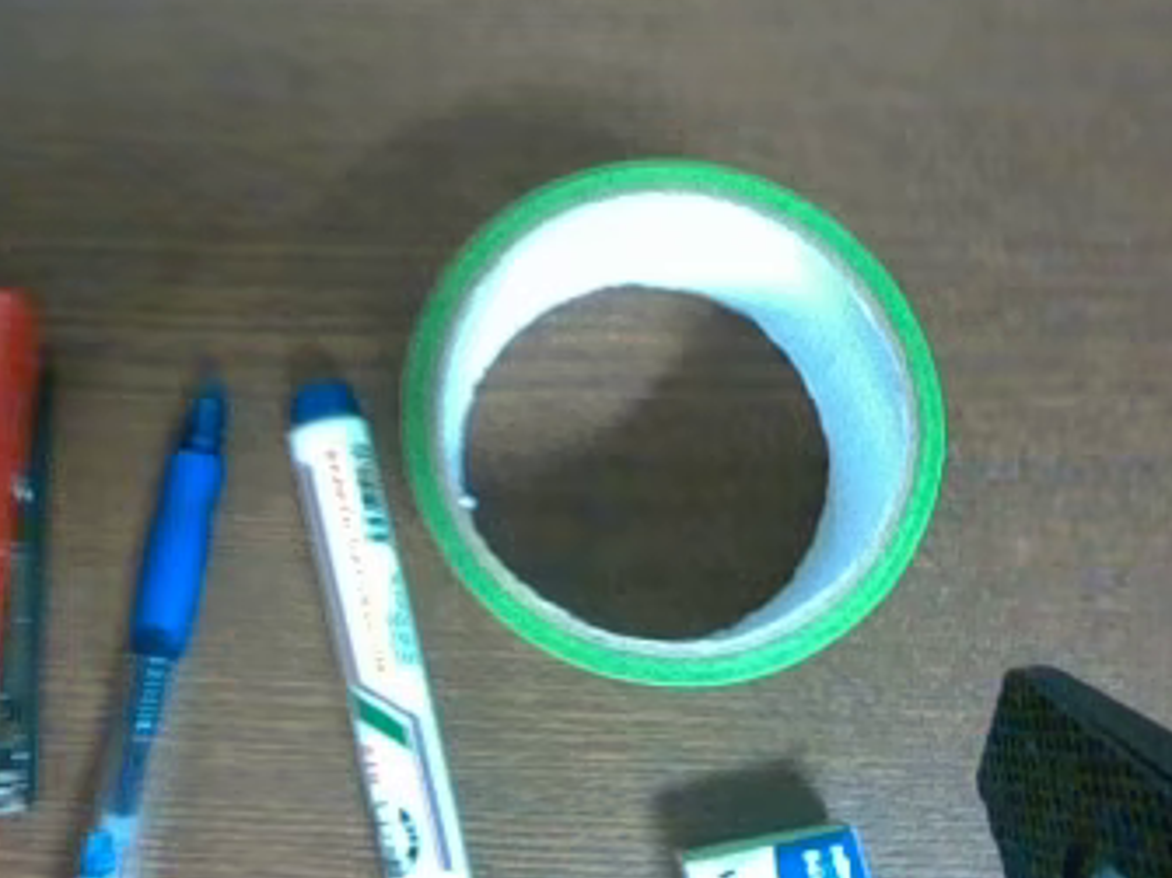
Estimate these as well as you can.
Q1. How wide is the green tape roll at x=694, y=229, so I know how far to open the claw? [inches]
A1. The green tape roll at x=694, y=229: about 3.5 inches.

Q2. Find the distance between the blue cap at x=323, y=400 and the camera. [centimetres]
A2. It's about 23.4 centimetres away.

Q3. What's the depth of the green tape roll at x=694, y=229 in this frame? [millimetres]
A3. Around 210 millimetres.

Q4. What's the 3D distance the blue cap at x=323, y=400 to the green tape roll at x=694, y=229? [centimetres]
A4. My estimate is 8.2 centimetres.

